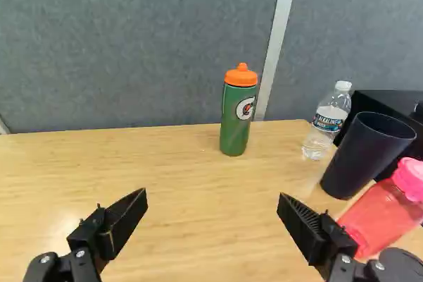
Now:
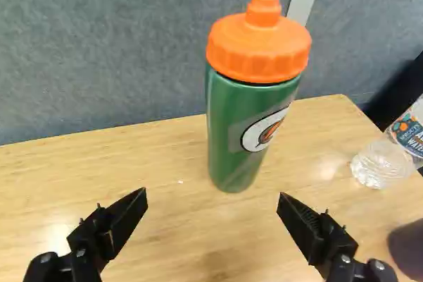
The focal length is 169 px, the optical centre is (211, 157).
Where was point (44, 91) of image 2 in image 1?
[136, 101]
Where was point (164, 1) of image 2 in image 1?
[205, 65]
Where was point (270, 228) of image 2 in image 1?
[252, 170]
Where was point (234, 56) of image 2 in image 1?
[232, 78]
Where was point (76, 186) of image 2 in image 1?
[145, 148]
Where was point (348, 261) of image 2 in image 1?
on the gripper
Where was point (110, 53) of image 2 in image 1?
[174, 86]
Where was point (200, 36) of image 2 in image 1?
[219, 81]
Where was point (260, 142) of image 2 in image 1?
[243, 113]
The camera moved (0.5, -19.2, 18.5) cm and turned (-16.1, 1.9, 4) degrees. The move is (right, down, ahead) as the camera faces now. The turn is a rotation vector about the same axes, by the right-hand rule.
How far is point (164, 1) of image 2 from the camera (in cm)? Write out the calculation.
In image 1: (205, 65)
Lens distortion: small
Corrected for the turn = (205, 65) rotated by (16.1, -1.9, -4) degrees = (187, -9)
Parallax in x = 187 - 164 = 23 px
Pixels from centre = 187 - 211 = -24 px
Depth = (focal length * move right - pixels from centre * move ahead) / parallax = (169 * 0.5 - (-24) * 18.5) / 23 = (84.5 - (-444)) / 23 = 528.5 / 23 = 23.0 cm
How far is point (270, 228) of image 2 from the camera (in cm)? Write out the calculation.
In image 1: (252, 170)
Lens distortion: small
Corrected for the turn = (252, 170) rotated by (16.1, -1.9, -4) degrees = (246, 119)
Parallax in y = 119 - 228 = -109 px
Pixels from centre = 119 - 157 = -38 px
Depth = (focal length * move down - pixels from centre * move ahead) / parallax = (169 * (-19.2) - (-38) * 18.5) / (-109) = (-3244.8 - (-703)) / (-109) = -2541.8 / (-109) = 23.3 cm
